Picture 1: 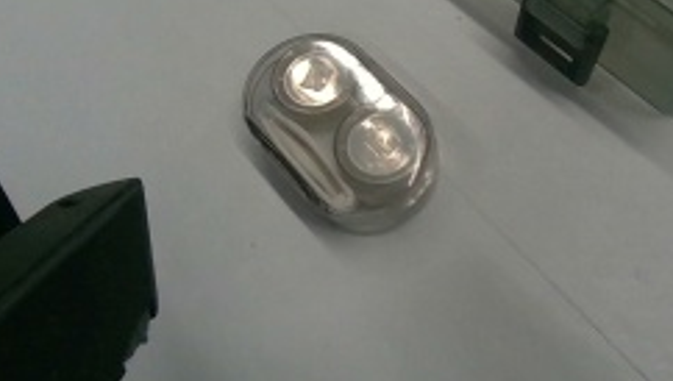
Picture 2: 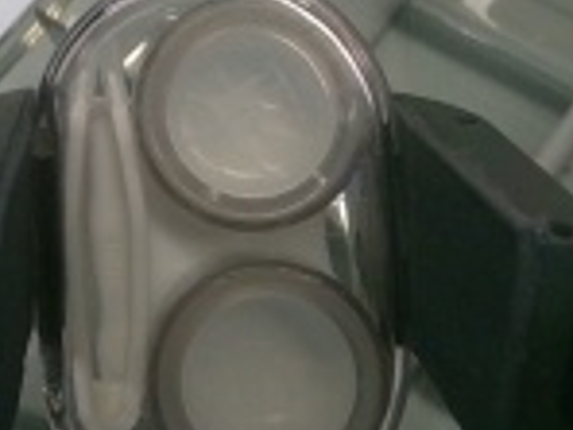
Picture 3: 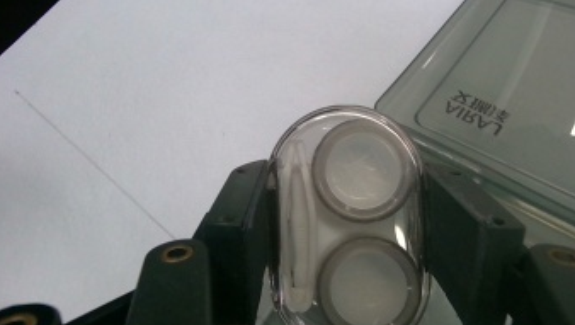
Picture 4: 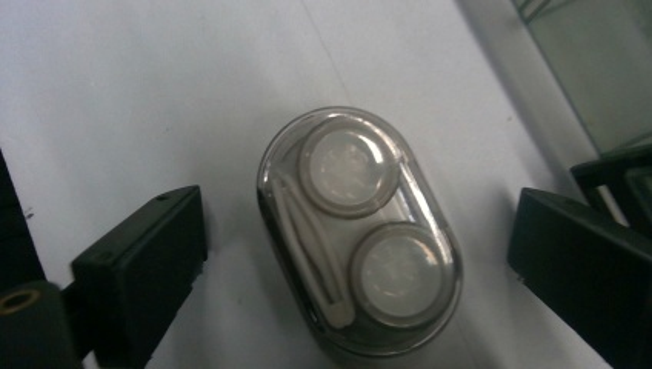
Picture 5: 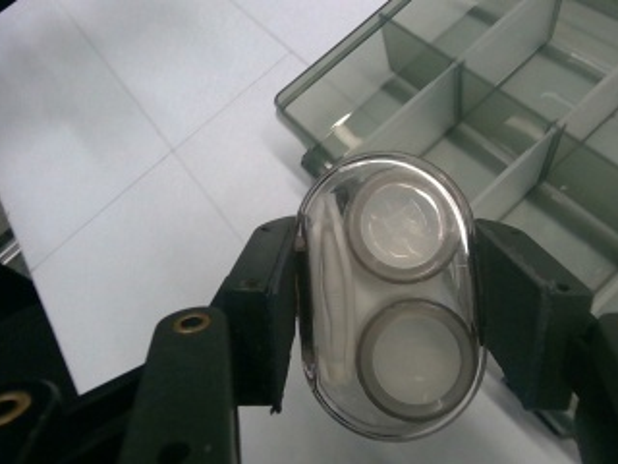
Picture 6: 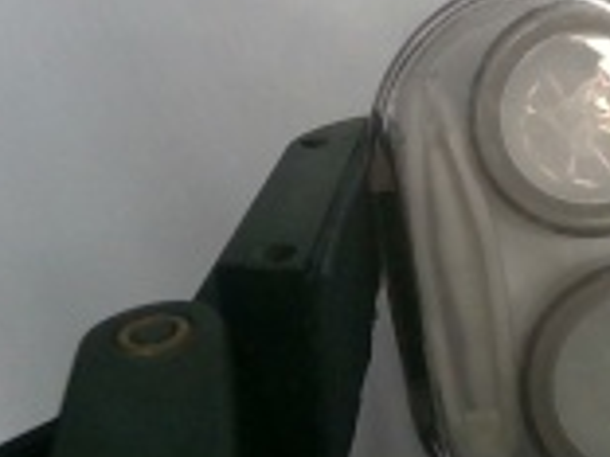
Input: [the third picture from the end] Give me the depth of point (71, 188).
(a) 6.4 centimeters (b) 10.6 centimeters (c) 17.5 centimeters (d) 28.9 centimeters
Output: b
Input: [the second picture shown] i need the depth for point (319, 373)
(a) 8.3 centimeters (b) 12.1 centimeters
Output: a
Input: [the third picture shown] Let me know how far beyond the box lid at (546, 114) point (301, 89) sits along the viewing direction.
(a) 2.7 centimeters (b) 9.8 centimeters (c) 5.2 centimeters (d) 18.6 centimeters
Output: c
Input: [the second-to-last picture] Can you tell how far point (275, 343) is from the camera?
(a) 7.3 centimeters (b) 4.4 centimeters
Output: a
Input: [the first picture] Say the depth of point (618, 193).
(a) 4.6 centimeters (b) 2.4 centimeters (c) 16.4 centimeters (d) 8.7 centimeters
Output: c
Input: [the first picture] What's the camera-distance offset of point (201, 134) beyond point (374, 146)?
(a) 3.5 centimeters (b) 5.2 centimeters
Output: a
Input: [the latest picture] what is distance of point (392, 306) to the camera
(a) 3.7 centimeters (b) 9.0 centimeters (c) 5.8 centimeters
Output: b
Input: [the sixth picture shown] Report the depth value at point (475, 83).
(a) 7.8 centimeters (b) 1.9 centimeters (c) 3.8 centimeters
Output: a
